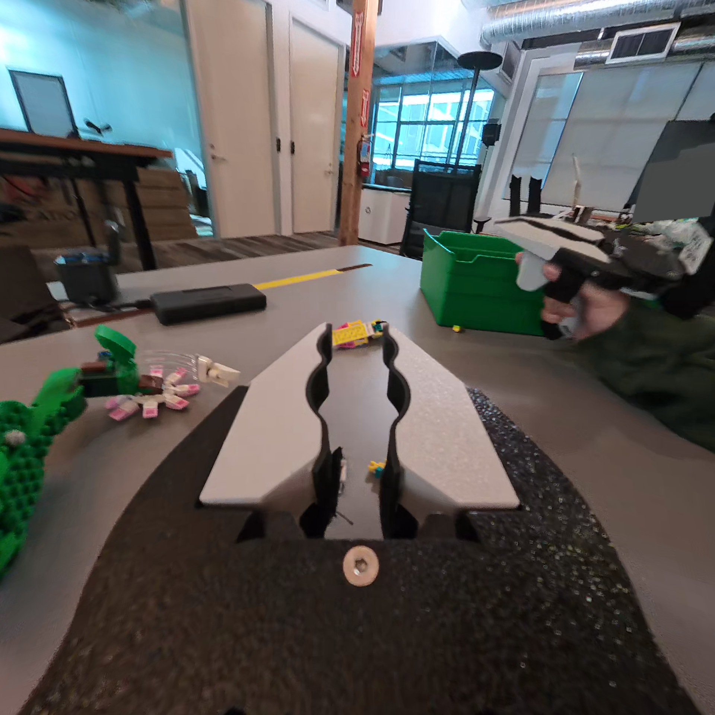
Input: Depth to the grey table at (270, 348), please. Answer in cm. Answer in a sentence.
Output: The camera sees the grey table at (270, 348) at a depth of 33.3 cm.
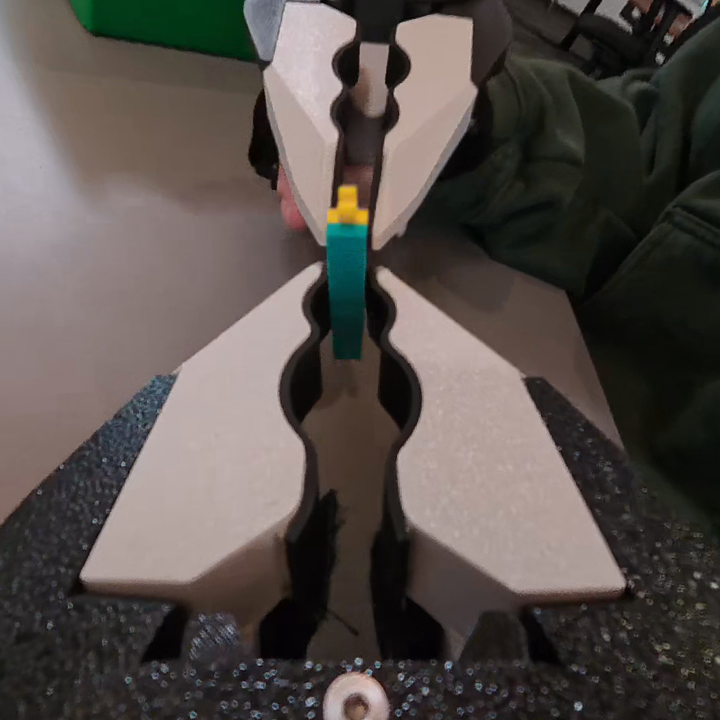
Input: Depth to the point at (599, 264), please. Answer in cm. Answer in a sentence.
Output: The camera sees the point at (599, 264) at a depth of 34.4 cm.
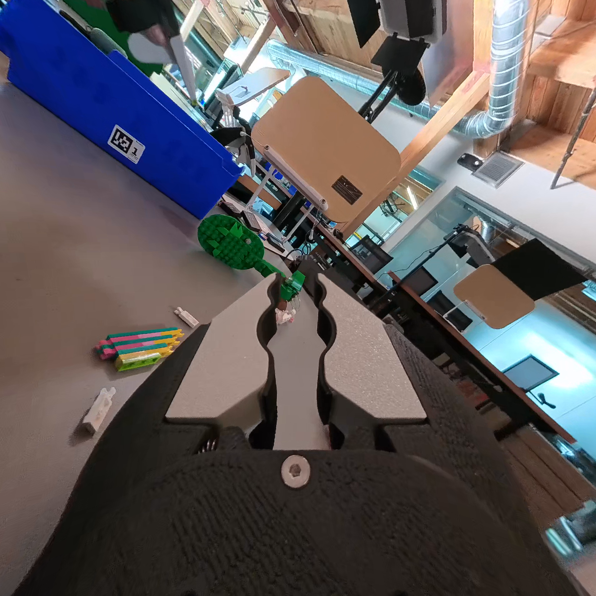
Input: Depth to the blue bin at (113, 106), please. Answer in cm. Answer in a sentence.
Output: The camera sees the blue bin at (113, 106) at a depth of 32.8 cm.
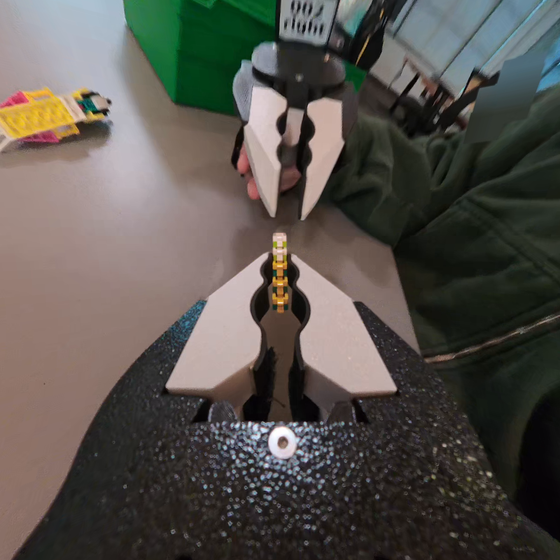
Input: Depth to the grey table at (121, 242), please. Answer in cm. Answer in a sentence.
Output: The camera sees the grey table at (121, 242) at a depth of 16.1 cm.
